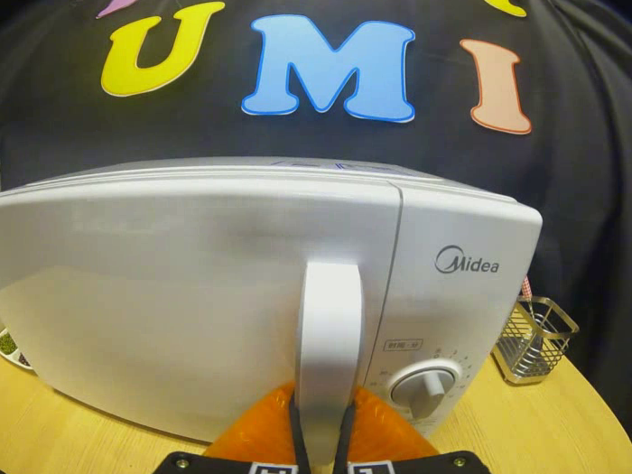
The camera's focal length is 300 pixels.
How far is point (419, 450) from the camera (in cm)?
8.2
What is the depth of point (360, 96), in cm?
48.0
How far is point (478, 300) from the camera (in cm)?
11.9
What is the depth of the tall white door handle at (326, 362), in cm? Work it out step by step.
Actual size: about 2.1 cm
Opposite edges: (298, 361), (357, 364)
Size in the image = sqrt((357 - 298)^2 + (364 - 361)^2) = 59 px
Distance from the camera = focal length * actual size / size in the image = 300 * 2.1 / 59 = 10.7 cm
